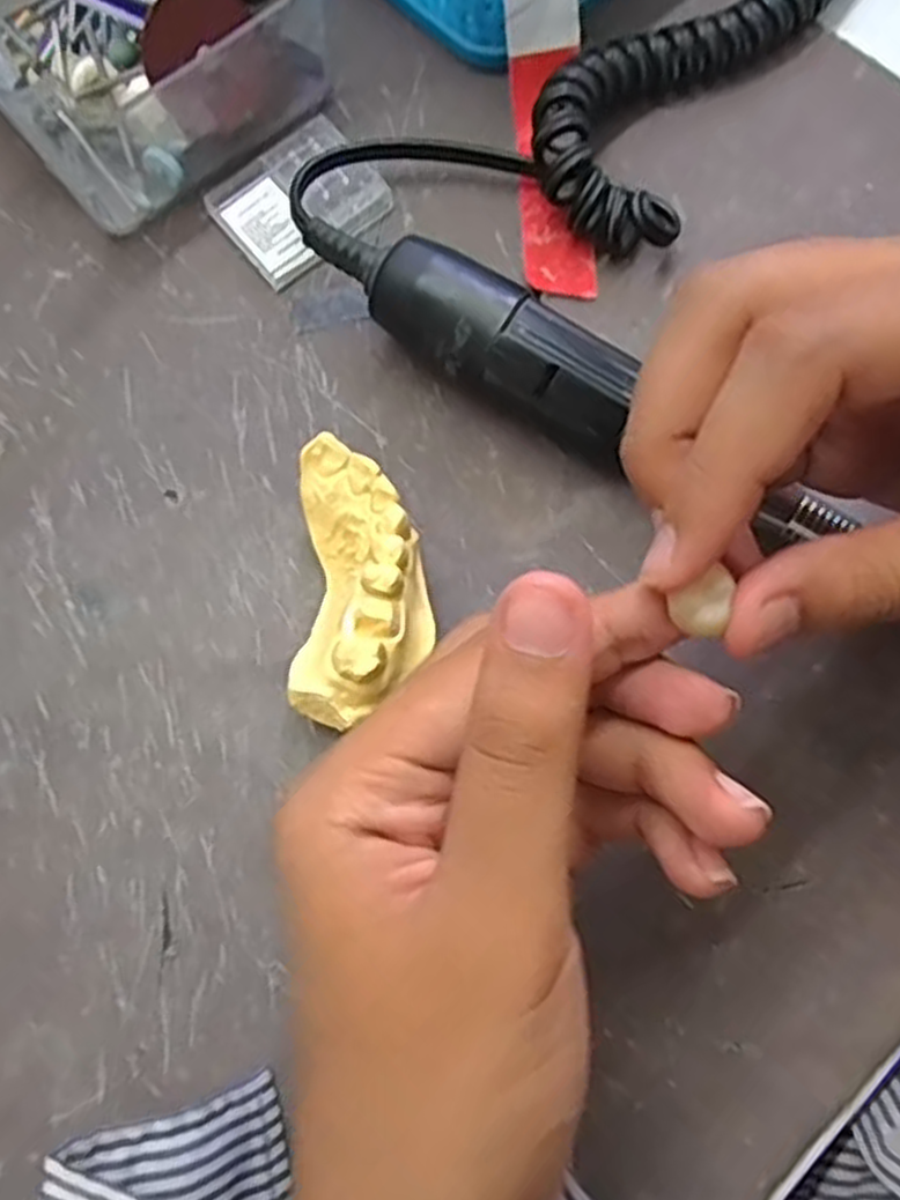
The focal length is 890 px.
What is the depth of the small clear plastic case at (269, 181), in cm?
25.8
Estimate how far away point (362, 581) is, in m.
0.210
